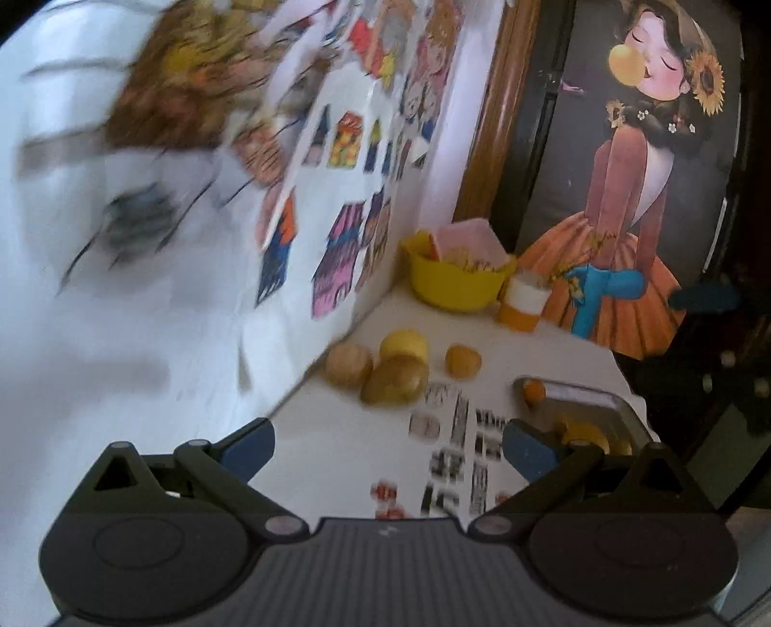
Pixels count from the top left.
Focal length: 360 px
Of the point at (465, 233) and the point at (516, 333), the point at (465, 233) is higher.
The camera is 9.1 inches above the table.
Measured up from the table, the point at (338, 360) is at 1.4 inches.
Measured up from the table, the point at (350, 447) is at 0.0 inches.
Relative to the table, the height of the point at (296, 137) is 9.3 inches.
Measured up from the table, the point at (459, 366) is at 0.7 inches.
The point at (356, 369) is 1.3 inches above the table.
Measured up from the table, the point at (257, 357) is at 3.3 inches.
